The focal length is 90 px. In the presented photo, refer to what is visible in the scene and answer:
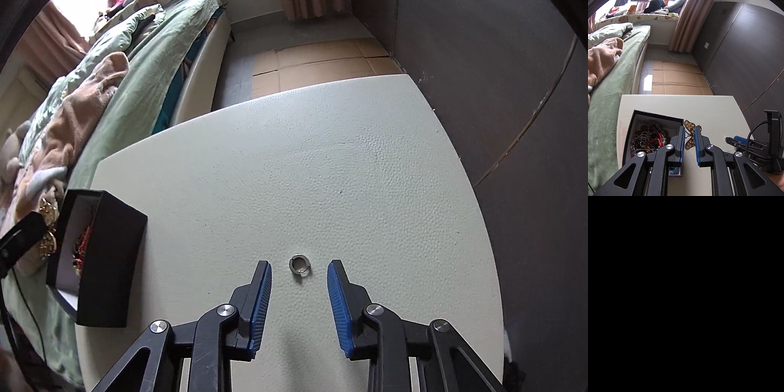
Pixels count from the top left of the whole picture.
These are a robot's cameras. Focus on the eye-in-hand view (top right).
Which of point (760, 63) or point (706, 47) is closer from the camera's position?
point (760, 63)

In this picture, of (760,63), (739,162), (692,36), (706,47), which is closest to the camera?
(739,162)

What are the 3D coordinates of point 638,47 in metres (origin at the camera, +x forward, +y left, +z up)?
(0.501, 0.318, 0.345)

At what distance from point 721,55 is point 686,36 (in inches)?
27.82

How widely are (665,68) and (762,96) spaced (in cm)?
106.1

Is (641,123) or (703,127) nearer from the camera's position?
(641,123)

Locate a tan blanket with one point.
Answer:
(593,63)

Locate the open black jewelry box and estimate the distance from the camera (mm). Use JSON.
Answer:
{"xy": [656, 116], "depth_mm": 174}

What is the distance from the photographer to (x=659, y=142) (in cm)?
14.9

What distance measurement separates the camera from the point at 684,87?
98.1 centimetres

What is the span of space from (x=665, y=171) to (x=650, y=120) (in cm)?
14.7

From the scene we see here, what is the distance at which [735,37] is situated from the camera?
676mm

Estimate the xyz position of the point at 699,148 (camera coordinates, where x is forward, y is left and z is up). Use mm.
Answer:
(74, -12, -45)

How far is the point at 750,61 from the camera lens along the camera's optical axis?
57.0 centimetres

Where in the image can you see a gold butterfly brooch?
(691, 136)

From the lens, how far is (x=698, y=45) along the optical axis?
4.487ft

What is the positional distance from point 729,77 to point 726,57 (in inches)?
9.01

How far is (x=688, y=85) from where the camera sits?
1.02 meters

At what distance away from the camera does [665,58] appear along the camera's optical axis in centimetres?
127.4

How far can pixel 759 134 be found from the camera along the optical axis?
1.574 feet
